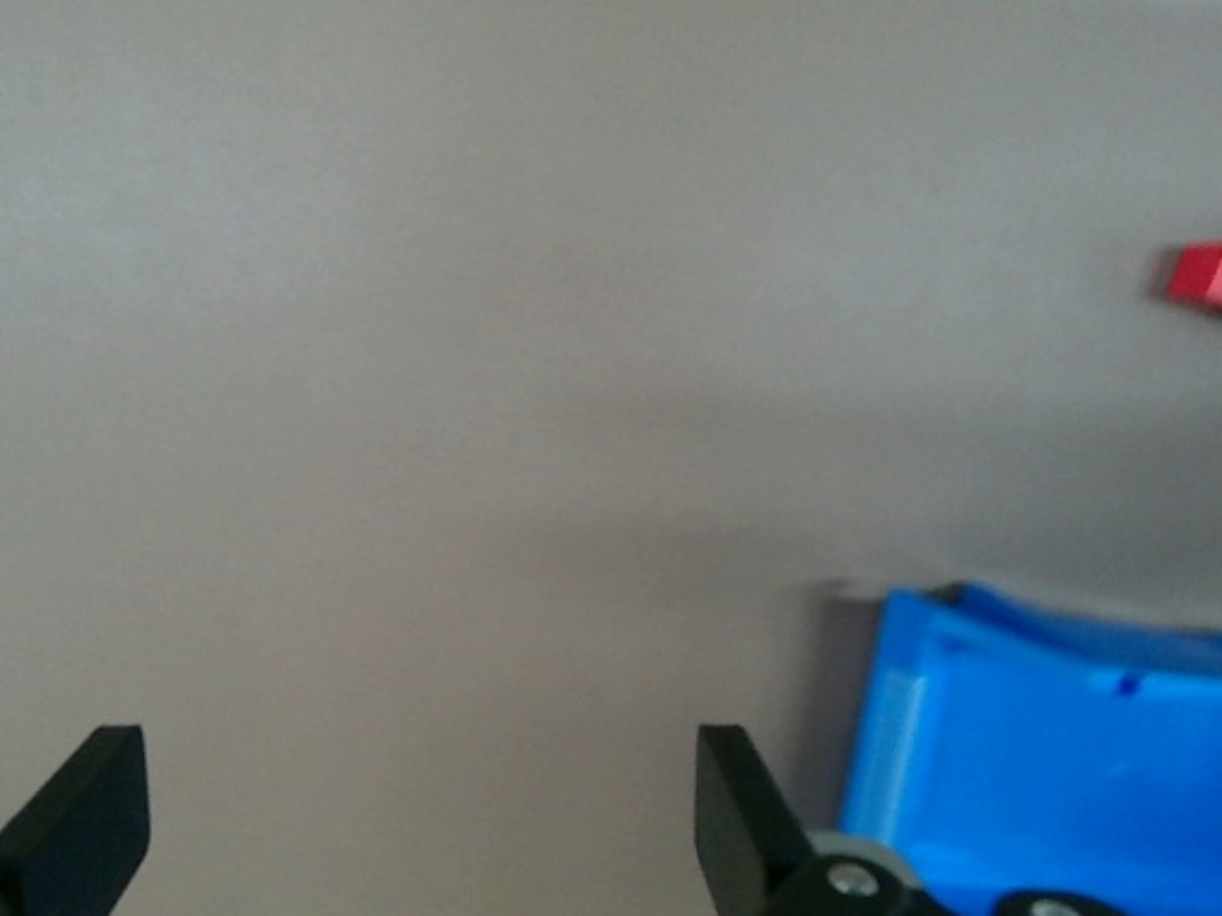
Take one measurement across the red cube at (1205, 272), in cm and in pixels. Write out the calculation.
Actual span ≈ 4.3 cm
Endpoints: (1205, 242), (1205, 307)
Apparent span = 307 − 242 = 65 px
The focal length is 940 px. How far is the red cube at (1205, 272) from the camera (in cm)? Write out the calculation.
Distance from the camera = focal length × actual span / apparent span = 940 × 4.3 / 65 = 62.2 cm
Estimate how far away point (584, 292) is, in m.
0.595
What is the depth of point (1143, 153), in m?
0.597
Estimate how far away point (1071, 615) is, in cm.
63.7
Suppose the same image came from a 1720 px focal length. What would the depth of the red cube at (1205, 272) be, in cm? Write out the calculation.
Distance from the camera = focal length × actual span / apparent span = 1720 × 4.3 / 65 = 113.8 cm
